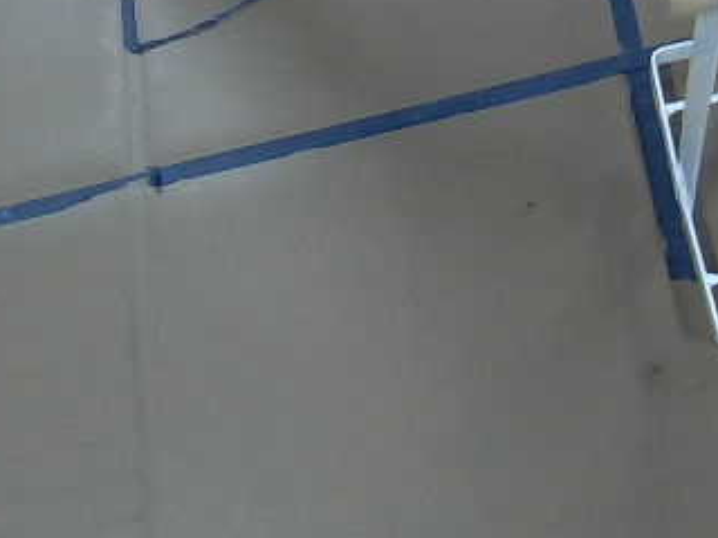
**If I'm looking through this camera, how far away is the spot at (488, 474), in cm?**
Approximately 44.4 centimeters.

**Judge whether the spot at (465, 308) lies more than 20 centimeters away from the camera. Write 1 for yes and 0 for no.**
1

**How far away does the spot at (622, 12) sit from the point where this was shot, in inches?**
About 19.3 inches from the camera.

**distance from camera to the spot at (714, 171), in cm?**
Maybe 45.7 centimeters.

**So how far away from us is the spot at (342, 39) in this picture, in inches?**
20.6 inches or so.

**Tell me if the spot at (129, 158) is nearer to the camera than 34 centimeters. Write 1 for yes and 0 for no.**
0

